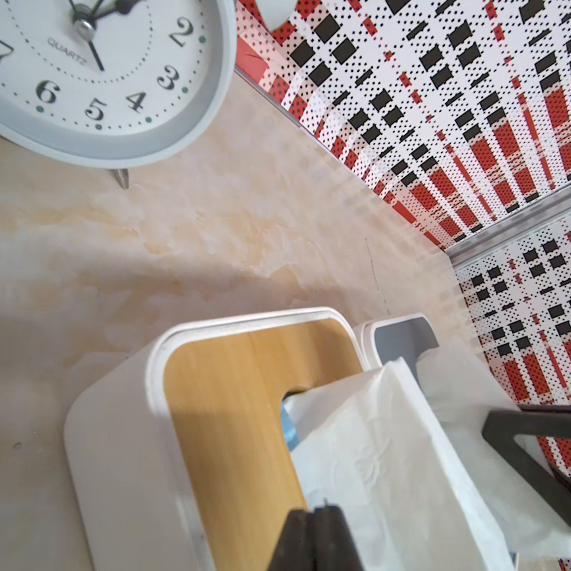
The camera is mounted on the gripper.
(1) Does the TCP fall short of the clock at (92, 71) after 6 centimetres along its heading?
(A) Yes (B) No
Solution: A
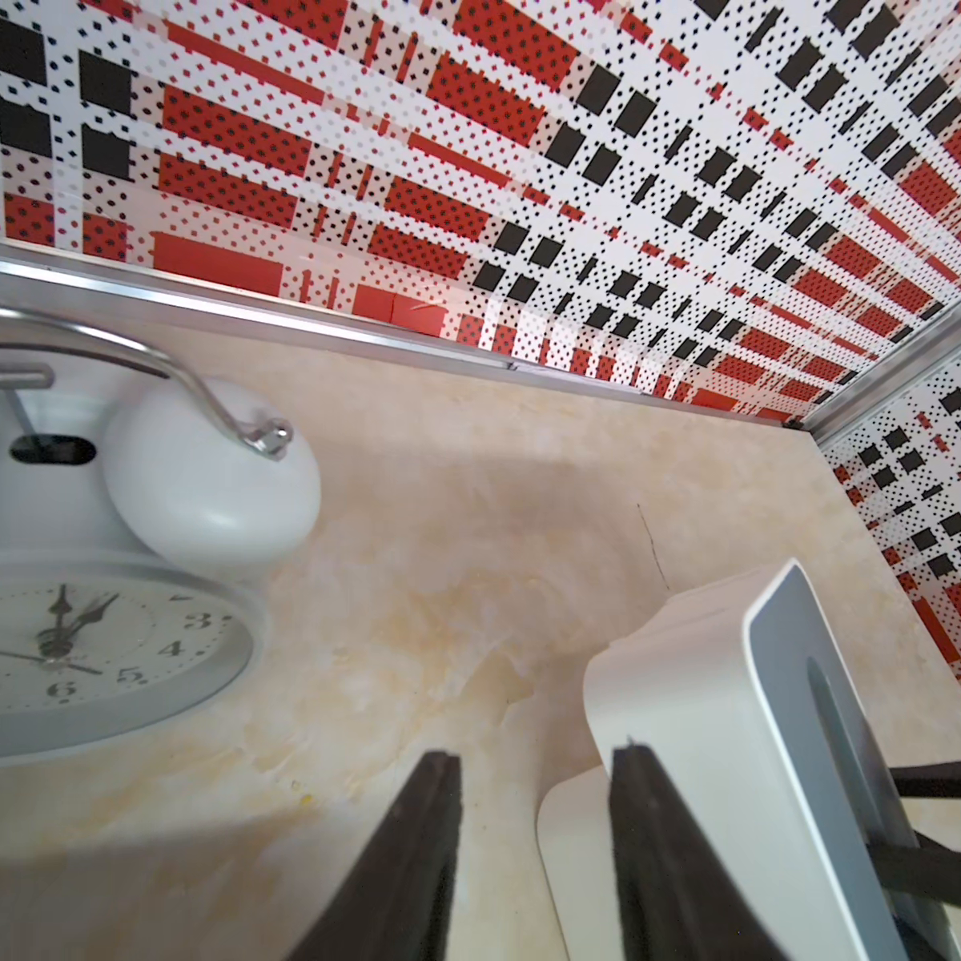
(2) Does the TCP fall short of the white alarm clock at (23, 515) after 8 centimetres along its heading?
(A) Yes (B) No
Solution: B
